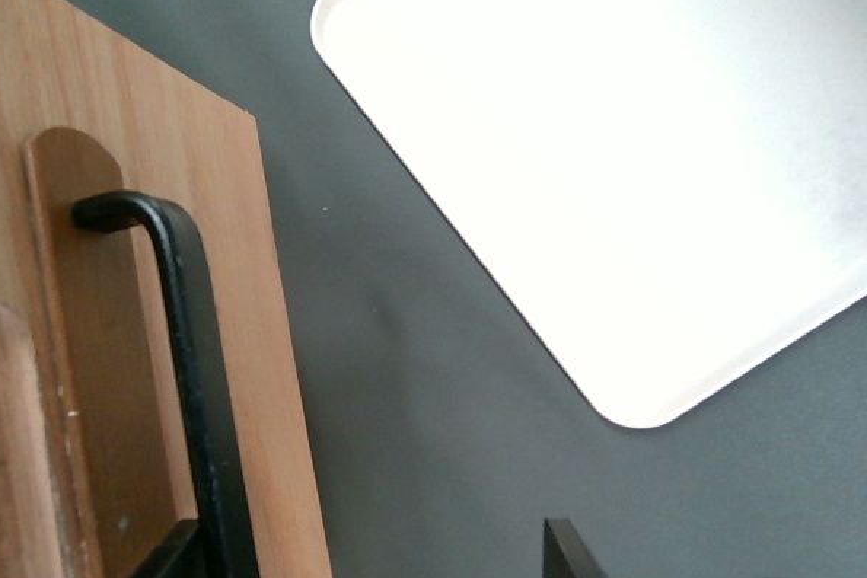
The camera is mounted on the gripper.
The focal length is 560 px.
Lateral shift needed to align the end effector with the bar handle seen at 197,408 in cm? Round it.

Left by 4 cm

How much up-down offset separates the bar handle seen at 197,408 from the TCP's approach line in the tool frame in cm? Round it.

Up by 4 cm

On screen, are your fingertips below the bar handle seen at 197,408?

Yes

